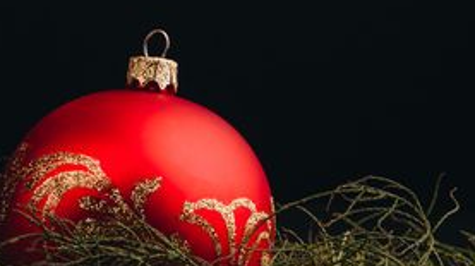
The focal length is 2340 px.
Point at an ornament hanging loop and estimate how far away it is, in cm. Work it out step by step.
Location: (153, 67)
Opposite edges: (151, 90), (155, 30)
Apparent size = √((155 - 151)² + (90 - 30)²) = 60 px
True size ≈ 1.7 cm
Distance = focal length · true size / apparent size = 2340 · 1.7 / 60 = 66.3 cm
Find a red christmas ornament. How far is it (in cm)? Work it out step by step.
Location: (139, 177)
Opposite edges: (6, 174), (270, 187)
Apparent size = √((270 - 6)² + (187 - 174)²) = 264 px
True size ≈ 6.9 cm
Distance = focal length · true size / apparent size = 2340 · 6.9 / 264 = 61.2 cm
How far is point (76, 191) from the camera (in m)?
0.608
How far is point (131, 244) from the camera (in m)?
0.595
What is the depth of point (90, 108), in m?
0.628
